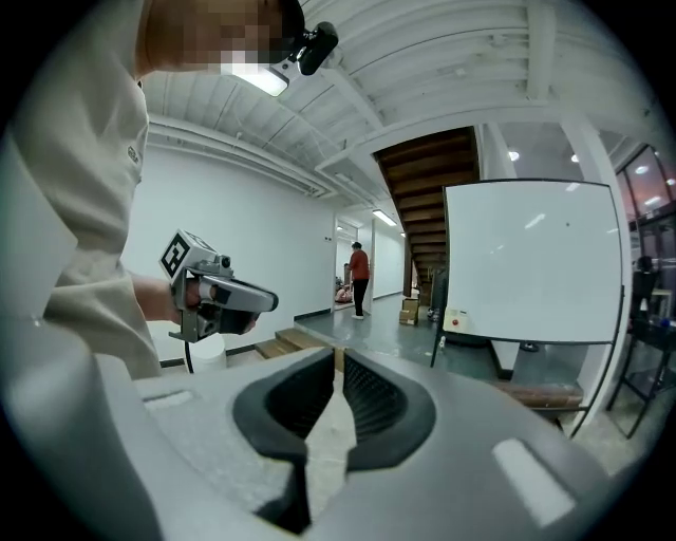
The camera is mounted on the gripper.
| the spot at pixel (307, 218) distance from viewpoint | 9.0 feet |
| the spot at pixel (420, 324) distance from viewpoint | 7.9 feet |
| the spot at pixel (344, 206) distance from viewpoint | 11.4 feet |
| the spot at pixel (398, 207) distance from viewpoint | 8.0 feet |
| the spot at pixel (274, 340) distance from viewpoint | 6.9 feet |
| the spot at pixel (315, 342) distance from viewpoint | 6.5 feet |
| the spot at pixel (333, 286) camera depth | 10.7 feet |
